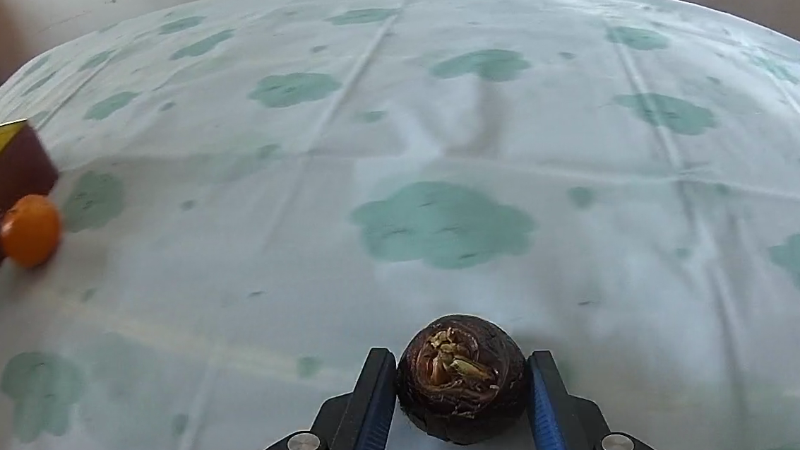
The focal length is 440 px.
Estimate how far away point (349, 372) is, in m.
0.130
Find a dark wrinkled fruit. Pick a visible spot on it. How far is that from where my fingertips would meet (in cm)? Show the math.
Where the fingertips would meet: at (460, 368), depth ≈ 12.9 cm
Dark wrinkled fruit: at (462, 374), depth ≈ 10.7 cm
Ahead = object depth - fingertip depth = 10.7 - 12.9 = -2.2 cm
Right of the fingertips ≈ 0.0 cm
Down from the fingertips ≈ -0.5 cm
Total distance = sqrt(ahead^2 + right^2 + down^2) = sqrt((-2.2)^2 + 0.0^2 + (-0.5)^2) = 2.3 cm
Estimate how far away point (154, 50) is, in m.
0.334
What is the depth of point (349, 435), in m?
0.081
